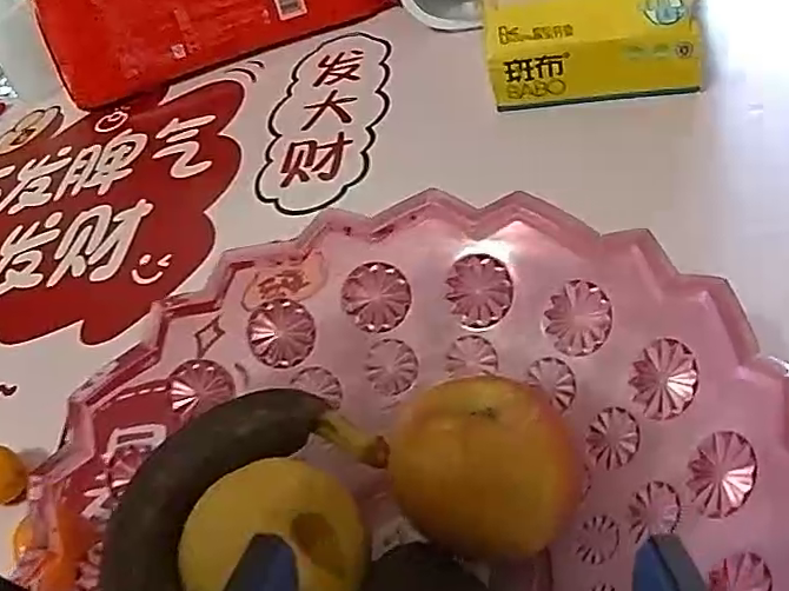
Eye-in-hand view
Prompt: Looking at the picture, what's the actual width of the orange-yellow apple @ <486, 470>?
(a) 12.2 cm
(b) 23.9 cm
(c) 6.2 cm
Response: (c)

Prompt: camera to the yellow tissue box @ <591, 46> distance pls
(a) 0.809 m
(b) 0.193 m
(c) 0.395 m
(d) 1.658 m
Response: (c)

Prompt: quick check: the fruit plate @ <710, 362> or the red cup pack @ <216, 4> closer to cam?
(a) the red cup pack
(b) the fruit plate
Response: (b)

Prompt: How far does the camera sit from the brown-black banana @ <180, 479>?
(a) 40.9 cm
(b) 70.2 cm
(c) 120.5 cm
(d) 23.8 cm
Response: (d)

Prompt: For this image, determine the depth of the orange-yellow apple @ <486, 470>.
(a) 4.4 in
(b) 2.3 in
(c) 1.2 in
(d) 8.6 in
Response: (d)

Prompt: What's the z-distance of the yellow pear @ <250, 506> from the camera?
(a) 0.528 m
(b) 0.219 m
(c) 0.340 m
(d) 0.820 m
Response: (b)

